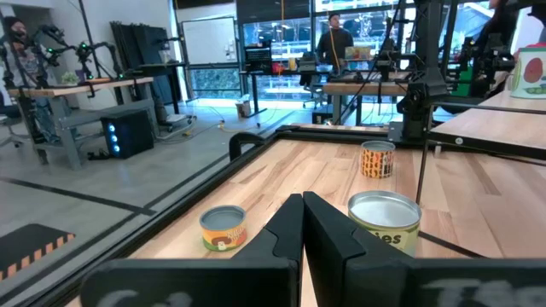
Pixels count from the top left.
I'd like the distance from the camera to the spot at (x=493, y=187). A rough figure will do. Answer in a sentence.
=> The spot at (x=493, y=187) sits about 19 inches away.
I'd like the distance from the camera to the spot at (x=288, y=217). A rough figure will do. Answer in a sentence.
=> The spot at (x=288, y=217) sits about 3 inches away.
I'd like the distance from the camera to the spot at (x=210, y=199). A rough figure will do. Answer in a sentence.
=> The spot at (x=210, y=199) sits about 19 inches away.
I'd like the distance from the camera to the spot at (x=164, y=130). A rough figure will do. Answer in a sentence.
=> The spot at (x=164, y=130) sits about 149 inches away.
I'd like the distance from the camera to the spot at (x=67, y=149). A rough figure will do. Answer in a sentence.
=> The spot at (x=67, y=149) sits about 110 inches away.
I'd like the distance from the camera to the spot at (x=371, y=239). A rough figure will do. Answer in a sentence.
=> The spot at (x=371, y=239) sits about 3 inches away.
